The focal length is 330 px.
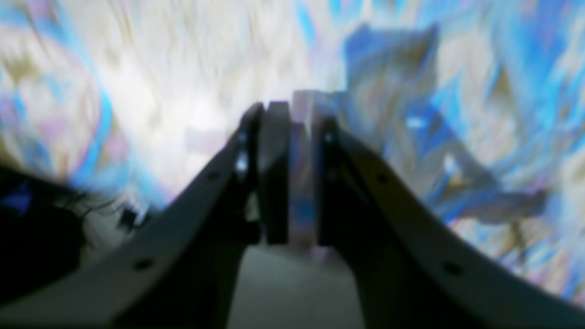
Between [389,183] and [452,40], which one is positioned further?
[452,40]

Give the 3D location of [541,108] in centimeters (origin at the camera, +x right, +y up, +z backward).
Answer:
(12.0, 2.7, -15.8)

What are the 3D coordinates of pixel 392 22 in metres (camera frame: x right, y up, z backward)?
(0.045, 0.064, -0.146)

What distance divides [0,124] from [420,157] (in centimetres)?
20.0

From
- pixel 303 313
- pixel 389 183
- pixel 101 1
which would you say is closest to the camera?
pixel 389 183

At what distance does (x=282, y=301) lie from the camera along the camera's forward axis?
181mm

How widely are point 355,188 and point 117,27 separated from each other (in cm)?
13.0

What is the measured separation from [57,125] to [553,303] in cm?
18.6

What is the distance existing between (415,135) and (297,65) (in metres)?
0.066

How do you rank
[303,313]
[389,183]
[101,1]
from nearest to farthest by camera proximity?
[389,183]
[101,1]
[303,313]

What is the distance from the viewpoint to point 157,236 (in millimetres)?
67

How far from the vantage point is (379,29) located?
147 millimetres

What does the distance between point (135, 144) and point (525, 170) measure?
19.0cm

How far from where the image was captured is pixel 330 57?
0.150 m

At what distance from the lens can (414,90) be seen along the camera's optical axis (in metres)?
0.154

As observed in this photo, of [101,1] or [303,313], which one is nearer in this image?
[101,1]

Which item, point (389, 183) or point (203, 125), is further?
point (203, 125)

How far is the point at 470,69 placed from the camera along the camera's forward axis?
0.499 ft

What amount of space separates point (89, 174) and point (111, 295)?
131 millimetres

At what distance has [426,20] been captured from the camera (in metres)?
0.146

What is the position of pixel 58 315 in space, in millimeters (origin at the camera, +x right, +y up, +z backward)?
(-32, -20, -46)

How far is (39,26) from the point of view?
14.3 cm

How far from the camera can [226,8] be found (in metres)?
0.144
